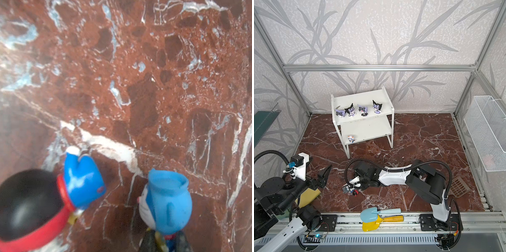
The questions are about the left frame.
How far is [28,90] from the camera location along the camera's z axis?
9.9 cm

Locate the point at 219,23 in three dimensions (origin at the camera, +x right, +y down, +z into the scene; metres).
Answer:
(0.083, -0.086, 0.148)

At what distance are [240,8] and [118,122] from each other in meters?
0.165

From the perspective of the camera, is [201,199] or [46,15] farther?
[201,199]

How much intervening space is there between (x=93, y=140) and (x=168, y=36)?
0.288 ft

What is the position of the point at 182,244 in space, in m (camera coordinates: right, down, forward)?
(0.025, 0.050, 0.073)

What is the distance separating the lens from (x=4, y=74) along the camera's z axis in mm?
97

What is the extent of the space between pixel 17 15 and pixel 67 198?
3.32 inches

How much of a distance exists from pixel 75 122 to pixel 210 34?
0.424 ft

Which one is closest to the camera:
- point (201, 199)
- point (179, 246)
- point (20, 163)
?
point (179, 246)

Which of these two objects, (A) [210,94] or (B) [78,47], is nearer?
(B) [78,47]

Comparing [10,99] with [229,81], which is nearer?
[10,99]

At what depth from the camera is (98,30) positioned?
0.113 m

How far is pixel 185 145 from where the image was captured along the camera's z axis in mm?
128

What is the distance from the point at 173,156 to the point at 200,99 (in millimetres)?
51

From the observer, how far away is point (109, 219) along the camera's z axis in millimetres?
106

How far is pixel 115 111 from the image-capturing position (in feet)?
0.368

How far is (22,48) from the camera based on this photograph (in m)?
0.100

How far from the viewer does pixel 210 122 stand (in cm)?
13.8

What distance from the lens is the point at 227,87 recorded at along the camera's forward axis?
147mm

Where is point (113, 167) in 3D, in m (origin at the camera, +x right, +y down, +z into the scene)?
(-0.007, 0.024, 0.109)

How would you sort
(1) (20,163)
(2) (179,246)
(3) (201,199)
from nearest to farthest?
(2) (179,246)
(1) (20,163)
(3) (201,199)

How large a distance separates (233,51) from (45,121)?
0.163 meters
